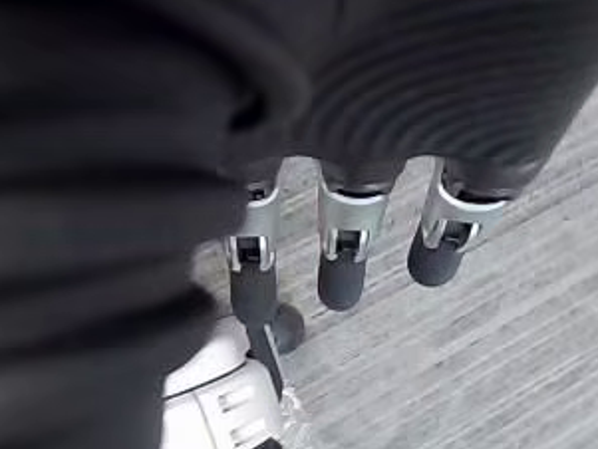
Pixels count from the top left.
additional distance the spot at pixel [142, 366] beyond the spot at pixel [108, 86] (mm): 21
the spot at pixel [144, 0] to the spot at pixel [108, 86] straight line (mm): 9
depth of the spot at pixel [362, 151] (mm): 99
